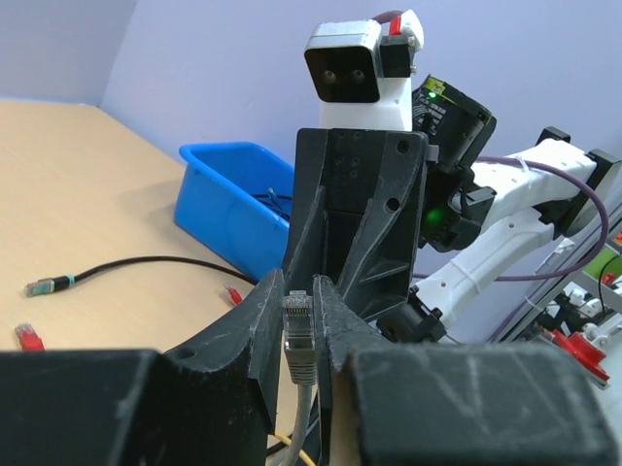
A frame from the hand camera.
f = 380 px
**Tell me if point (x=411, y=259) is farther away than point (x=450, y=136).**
no

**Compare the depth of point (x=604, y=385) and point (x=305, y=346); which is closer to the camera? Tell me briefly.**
Going with point (x=305, y=346).

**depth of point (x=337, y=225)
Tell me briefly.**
Depth: 23.6 cm.

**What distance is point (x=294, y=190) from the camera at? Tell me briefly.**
Somewhere near 22.4 cm.

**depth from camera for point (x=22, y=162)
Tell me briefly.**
I'd say 53.5 cm.

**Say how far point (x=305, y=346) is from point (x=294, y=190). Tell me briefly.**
That's roughly 10.6 cm.

